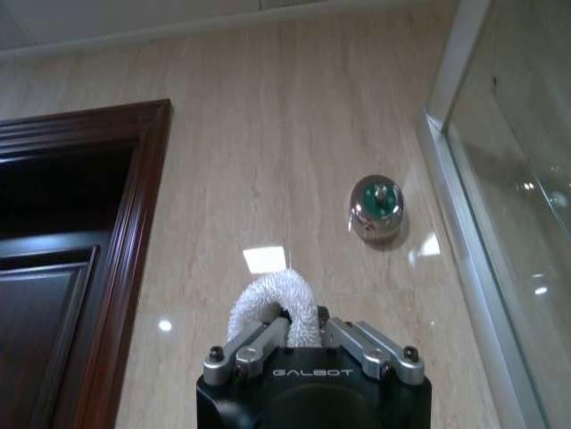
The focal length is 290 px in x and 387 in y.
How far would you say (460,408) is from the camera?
37.4cm

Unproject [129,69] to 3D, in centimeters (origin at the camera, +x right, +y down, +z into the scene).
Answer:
(-38.2, -27.2, 69.9)

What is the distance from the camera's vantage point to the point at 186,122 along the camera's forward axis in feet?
1.994

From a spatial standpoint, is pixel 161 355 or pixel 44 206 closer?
pixel 161 355

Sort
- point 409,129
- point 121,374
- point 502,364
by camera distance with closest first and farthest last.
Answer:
point 502,364
point 121,374
point 409,129

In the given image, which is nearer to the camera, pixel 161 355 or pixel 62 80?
pixel 161 355

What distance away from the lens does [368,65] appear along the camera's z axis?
625 millimetres

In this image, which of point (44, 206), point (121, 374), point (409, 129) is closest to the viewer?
point (121, 374)

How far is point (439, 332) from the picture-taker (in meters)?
0.411

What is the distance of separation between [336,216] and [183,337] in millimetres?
283

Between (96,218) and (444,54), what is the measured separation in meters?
0.698

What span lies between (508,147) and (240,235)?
1.409 feet

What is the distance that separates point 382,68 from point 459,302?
0.388m

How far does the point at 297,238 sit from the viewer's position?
0.484m

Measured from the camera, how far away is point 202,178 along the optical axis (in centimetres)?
54.9

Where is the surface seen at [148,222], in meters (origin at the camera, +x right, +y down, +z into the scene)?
(-0.246, 0.003, 0.513)

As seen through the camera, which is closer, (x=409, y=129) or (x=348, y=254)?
(x=348, y=254)

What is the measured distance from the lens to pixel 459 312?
41.7 centimetres

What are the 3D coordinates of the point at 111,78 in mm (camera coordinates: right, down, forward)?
(-424, -253, 693)

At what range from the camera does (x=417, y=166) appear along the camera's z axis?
0.514 m

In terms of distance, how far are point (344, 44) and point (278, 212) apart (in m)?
0.359

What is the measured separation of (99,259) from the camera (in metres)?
0.580

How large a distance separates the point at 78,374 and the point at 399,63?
76.1 centimetres
